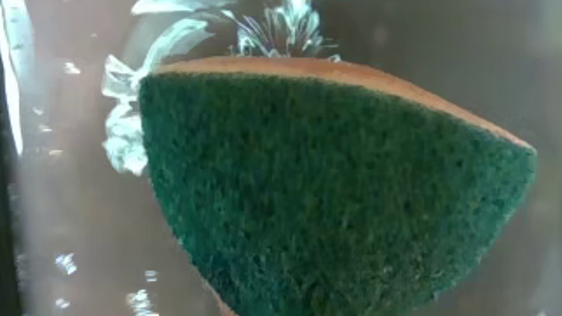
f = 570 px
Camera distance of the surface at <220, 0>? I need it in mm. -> 149
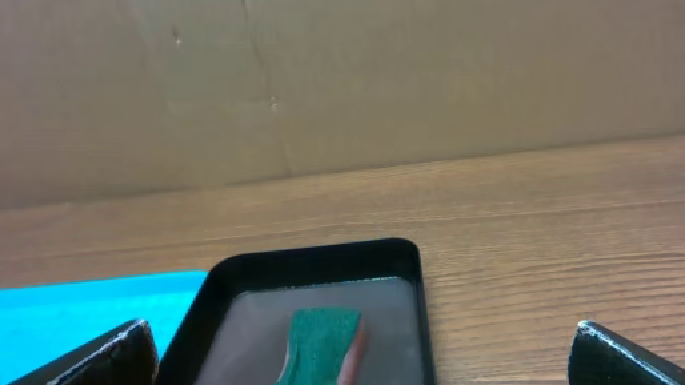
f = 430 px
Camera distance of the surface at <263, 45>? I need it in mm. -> 567
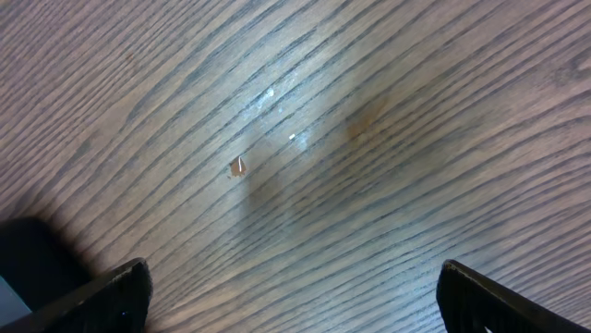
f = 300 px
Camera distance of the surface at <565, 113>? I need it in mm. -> 150
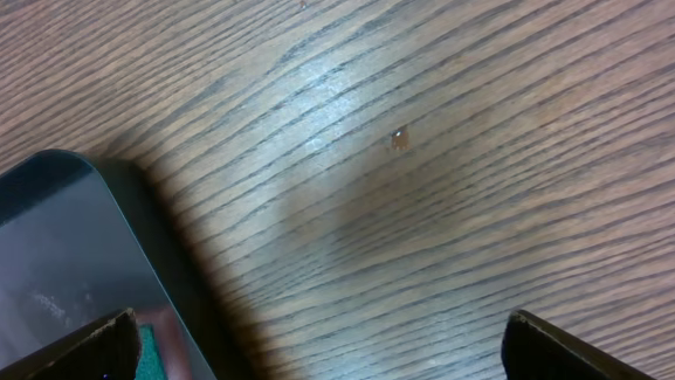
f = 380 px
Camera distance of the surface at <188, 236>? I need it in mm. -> 208
